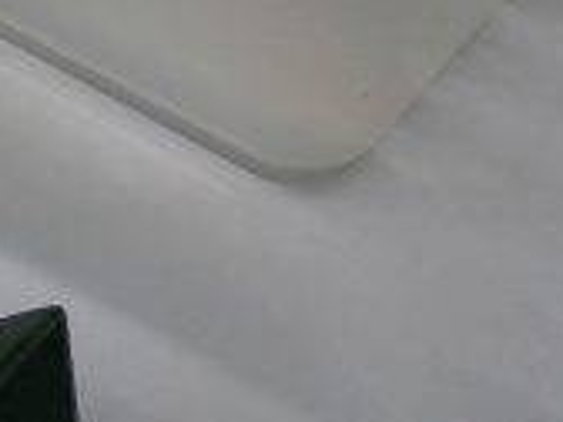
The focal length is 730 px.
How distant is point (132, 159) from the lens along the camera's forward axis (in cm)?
18.2

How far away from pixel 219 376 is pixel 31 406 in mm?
64

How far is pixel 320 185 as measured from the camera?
0.614 ft

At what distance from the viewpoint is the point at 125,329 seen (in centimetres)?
14.6

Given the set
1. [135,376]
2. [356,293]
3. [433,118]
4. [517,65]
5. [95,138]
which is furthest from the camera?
[517,65]

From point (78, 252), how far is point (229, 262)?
3.2 centimetres

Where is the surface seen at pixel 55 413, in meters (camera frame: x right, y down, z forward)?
(-0.027, 0.024, 0.086)

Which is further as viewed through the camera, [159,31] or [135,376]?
[159,31]

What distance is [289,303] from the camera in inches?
6.23

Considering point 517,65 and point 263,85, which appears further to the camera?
point 517,65

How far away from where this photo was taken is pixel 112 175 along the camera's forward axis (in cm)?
17.6

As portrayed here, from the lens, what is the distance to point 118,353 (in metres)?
0.142

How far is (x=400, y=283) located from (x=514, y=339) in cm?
2.9

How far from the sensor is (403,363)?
0.152 m

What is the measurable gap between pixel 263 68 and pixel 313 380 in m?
0.067

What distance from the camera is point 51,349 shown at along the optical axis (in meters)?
0.086

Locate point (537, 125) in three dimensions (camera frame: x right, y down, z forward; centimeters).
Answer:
(8.0, -2.6, 22.6)

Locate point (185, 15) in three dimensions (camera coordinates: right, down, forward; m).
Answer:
(-0.020, -0.041, 0.162)

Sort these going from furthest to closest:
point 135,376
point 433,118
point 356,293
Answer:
point 433,118
point 356,293
point 135,376

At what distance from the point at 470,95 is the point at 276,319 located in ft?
0.374

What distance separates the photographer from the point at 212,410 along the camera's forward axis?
136 millimetres

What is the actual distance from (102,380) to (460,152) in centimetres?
12.1

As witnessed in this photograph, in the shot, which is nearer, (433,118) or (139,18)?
(139,18)
